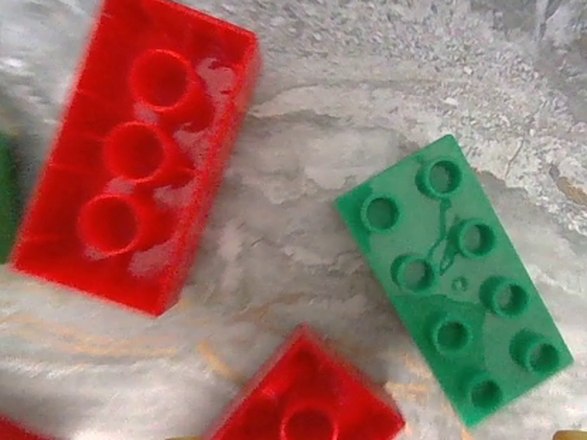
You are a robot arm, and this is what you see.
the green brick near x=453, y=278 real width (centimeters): 3.2
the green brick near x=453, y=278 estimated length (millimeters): 63
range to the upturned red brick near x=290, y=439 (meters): 0.123
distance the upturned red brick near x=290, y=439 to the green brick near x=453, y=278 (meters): 0.052
